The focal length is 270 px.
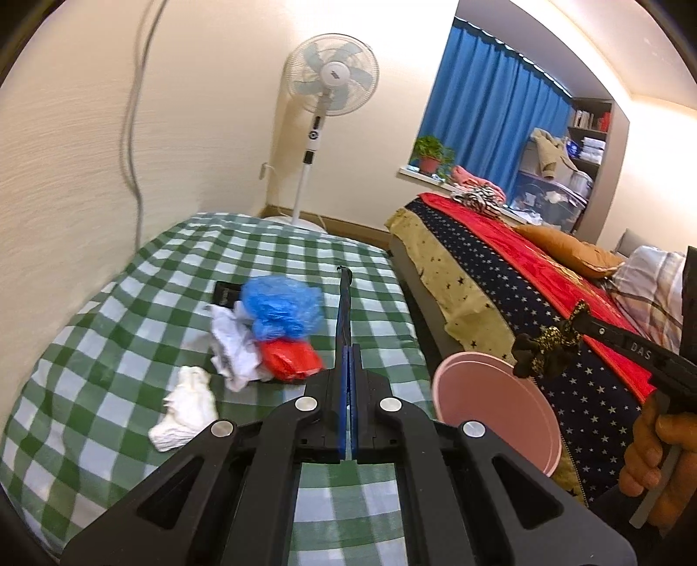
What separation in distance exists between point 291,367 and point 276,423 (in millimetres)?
183

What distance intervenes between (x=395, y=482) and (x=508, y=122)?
2.773m

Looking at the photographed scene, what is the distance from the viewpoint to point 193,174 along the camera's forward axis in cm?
49.6

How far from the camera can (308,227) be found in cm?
146.6

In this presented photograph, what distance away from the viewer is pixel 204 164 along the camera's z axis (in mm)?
534

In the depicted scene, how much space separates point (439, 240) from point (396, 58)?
47.21 inches

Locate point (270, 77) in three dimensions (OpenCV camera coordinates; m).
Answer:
(-0.296, -0.786, 0.765)

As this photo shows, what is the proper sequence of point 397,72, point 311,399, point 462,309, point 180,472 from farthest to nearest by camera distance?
1. point 397,72
2. point 462,309
3. point 311,399
4. point 180,472

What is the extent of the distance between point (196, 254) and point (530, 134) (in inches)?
108.85

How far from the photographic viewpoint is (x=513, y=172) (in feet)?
6.817

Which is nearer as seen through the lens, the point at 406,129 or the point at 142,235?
the point at 142,235

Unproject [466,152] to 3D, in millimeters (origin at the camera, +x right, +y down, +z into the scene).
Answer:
(1055, -1178, 2024)

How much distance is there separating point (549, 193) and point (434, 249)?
1.818 m

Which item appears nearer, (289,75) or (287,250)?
(287,250)

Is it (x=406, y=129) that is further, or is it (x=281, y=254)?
(x=406, y=129)

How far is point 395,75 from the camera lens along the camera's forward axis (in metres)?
1.189

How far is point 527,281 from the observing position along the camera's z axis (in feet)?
1.513

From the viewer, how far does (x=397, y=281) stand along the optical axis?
0.522 metres

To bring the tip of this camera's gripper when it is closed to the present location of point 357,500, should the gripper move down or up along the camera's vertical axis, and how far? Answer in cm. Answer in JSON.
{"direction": "down", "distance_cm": 14.3}

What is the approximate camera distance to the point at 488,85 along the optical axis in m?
1.684

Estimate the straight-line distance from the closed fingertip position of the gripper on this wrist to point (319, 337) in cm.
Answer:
21.3

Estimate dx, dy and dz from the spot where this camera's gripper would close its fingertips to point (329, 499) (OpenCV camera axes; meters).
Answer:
(-0.015, 0.139, 0.035)

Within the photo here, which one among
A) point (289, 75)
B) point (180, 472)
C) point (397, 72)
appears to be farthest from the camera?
point (397, 72)

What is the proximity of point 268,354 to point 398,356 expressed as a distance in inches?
6.65

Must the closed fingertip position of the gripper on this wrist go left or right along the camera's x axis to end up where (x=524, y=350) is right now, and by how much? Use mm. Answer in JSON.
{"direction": "right", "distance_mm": 178}

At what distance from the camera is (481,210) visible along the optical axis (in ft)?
3.156

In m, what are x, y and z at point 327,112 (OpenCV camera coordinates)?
(-0.101, -0.844, 1.119)
